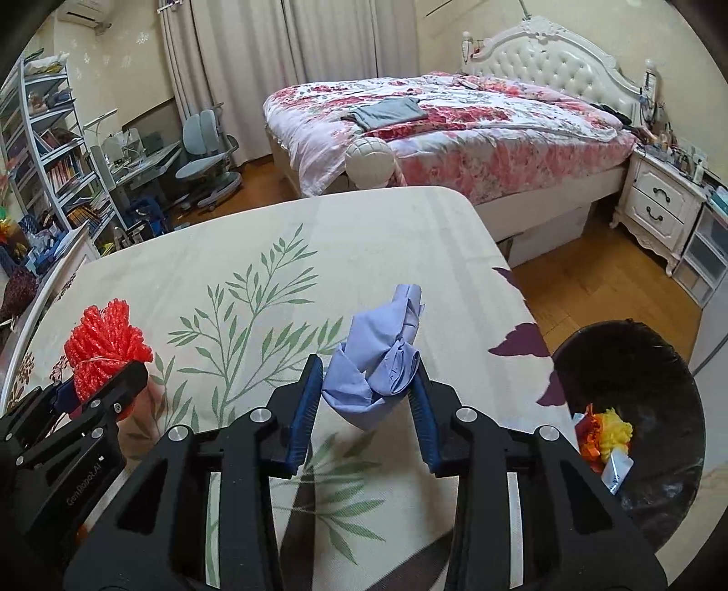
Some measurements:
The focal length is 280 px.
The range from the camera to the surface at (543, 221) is 878 mm.
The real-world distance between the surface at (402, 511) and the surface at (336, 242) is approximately 214 mm.
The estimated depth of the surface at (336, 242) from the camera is 250 mm.
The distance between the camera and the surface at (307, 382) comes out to 97 mm.
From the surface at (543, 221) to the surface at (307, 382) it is 1087 mm.
